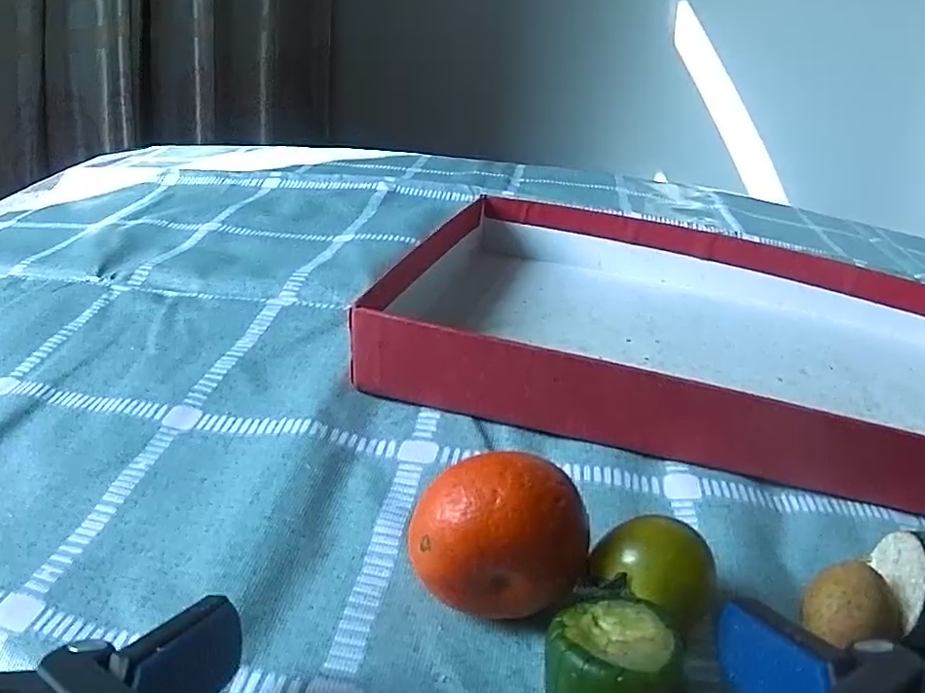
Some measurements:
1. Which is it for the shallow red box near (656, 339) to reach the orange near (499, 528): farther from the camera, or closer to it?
closer
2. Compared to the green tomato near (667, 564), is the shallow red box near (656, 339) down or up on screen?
up
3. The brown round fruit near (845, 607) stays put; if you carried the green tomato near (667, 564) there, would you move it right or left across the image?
right
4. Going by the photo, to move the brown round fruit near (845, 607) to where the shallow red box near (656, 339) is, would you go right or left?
left
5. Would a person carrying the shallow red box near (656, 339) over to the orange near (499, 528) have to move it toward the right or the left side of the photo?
left
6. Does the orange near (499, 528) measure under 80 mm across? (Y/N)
Y
